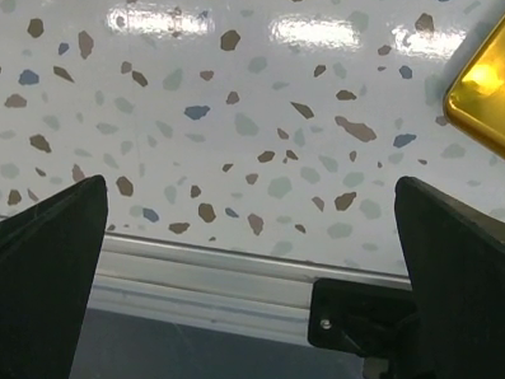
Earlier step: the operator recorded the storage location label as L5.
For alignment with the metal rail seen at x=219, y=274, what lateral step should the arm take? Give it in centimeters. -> 2.9 cm left
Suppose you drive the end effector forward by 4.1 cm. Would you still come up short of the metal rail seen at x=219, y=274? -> yes
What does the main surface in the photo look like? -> It is a glossy, whitish surface with scattered brown, blue and pale green speckles.
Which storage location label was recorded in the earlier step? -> Storage location L5
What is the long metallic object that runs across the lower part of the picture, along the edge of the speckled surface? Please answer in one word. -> Rail
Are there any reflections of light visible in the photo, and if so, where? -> Yes, bright reflections of light are visible on the glossy surface along the top of the photo.
